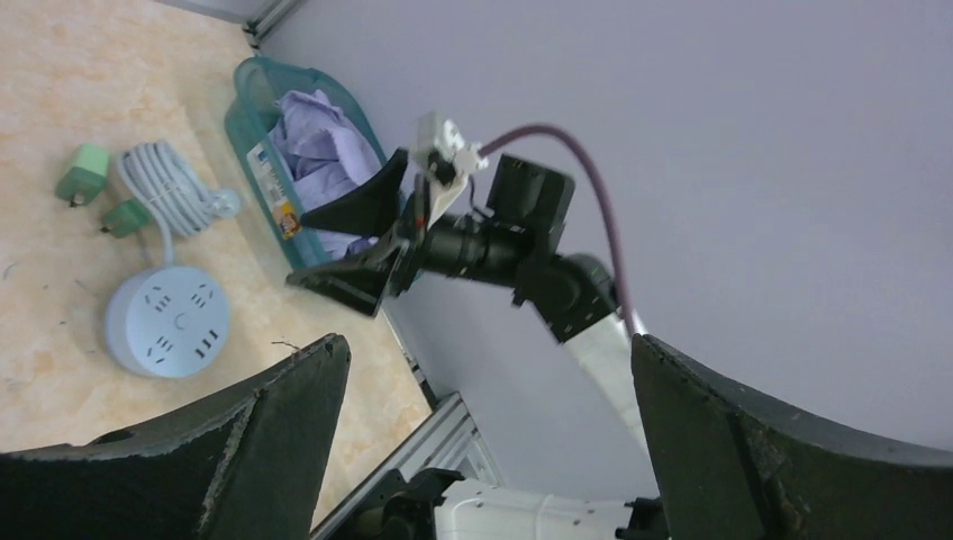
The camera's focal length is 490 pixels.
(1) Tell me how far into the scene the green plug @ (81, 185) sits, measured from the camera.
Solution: 17.8 in
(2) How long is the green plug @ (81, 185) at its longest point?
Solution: 2.5 in
